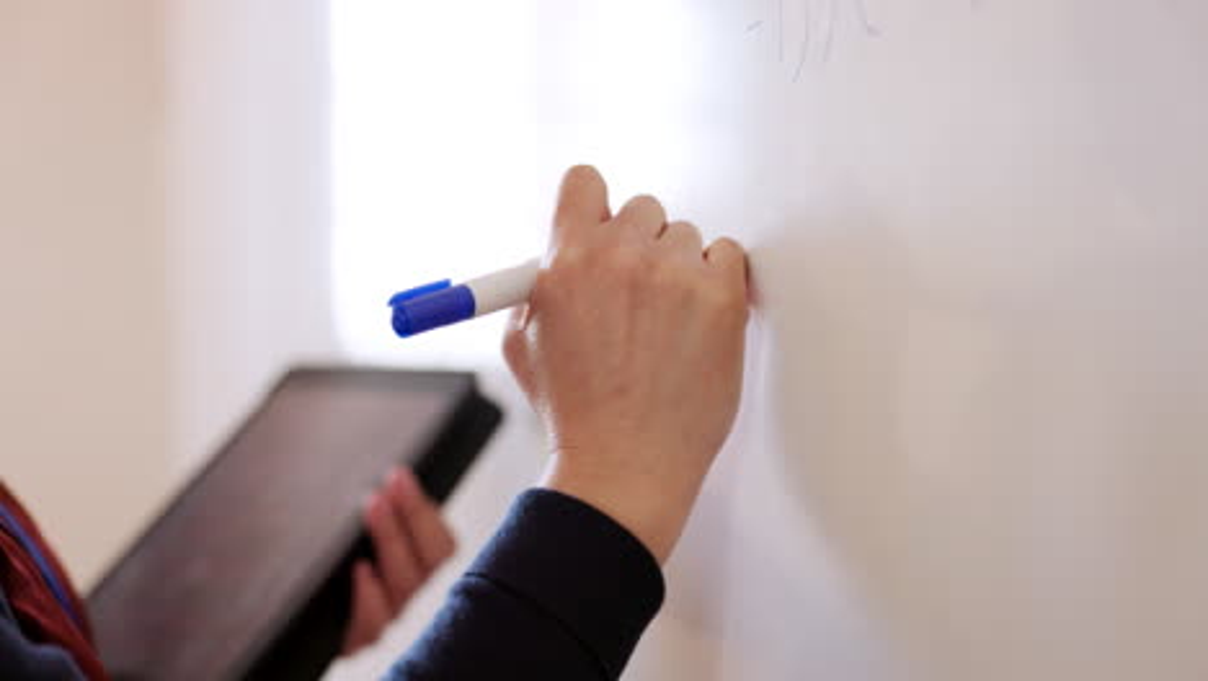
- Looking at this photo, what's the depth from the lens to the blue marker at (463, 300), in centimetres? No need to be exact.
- ~59 cm
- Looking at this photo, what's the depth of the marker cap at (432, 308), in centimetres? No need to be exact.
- ~58 cm
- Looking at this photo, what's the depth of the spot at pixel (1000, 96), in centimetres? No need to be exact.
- ~51 cm
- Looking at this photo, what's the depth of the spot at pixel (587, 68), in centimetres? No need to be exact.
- ~70 cm
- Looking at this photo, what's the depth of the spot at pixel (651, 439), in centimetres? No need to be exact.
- ~57 cm
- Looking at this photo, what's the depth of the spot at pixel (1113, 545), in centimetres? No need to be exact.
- ~49 cm
